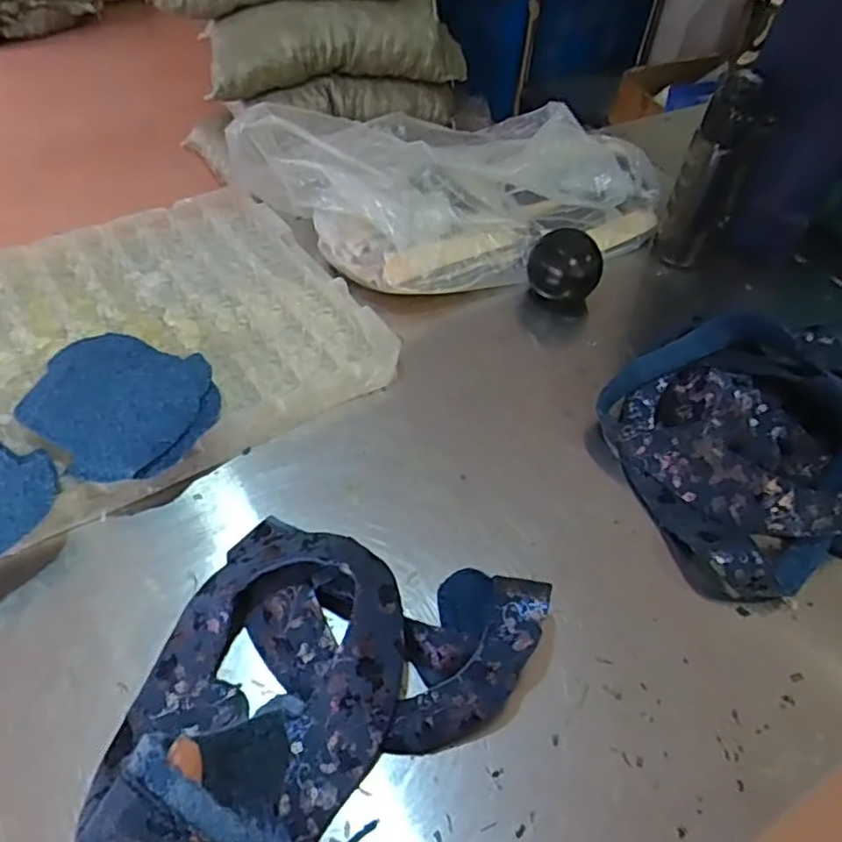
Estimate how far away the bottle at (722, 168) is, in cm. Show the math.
Opposite edges: (756, 74), (668, 265)
Actual span ≈ 23.7 cm
Span in the image = √((756 − 668)² + (265 − 74)²) = 210 px
Focal length ≈ 640 px
Distance from the camera = focal length × actual span ÷ span in the image = 640 × 23.7 ÷ 210 = 72.2 cm
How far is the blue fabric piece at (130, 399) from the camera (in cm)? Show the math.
Opposite edges: (14, 411), (220, 411)
Actual span ≈ 17.9 cm
Span in the image = 220 − 14 = 206 px
Distance from the camera = focal length × actual span ÷ span in the image = 640 × 17.9 ÷ 206 = 55.6 cm
